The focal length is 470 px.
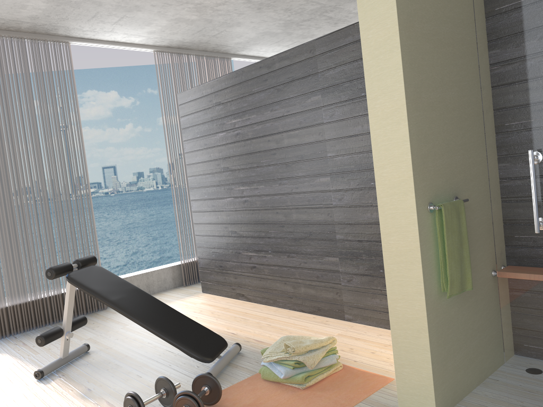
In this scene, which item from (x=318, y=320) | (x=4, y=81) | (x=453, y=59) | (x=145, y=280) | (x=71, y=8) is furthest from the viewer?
(x=145, y=280)

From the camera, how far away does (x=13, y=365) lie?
11.4 feet

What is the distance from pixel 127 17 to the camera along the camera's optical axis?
430 cm

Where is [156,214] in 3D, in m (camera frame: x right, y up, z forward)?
(-8.15, -0.77, 33.39)

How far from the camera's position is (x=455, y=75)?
7.64 ft

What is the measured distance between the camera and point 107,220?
107ft

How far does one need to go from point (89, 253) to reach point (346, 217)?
2.75 meters

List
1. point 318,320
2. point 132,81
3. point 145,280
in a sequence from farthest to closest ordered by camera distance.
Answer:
point 132,81
point 145,280
point 318,320

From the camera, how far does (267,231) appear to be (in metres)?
4.16

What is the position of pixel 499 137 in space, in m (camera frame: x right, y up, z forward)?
(0.86, 0.25, 1.78)

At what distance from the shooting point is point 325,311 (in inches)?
148

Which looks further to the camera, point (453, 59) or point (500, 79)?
point (453, 59)

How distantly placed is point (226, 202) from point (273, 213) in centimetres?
68

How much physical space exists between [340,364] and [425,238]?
1.06m

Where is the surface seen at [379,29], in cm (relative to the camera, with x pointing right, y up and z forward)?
(48, 77, 207)

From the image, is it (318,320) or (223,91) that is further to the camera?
(223,91)

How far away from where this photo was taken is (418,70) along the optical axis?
210cm

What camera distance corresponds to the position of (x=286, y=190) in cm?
392

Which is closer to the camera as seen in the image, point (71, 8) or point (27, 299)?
point (71, 8)

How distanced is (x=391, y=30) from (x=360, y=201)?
5.00 ft

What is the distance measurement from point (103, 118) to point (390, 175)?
33144 mm

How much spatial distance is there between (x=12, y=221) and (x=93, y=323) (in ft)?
3.91

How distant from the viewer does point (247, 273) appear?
446 cm
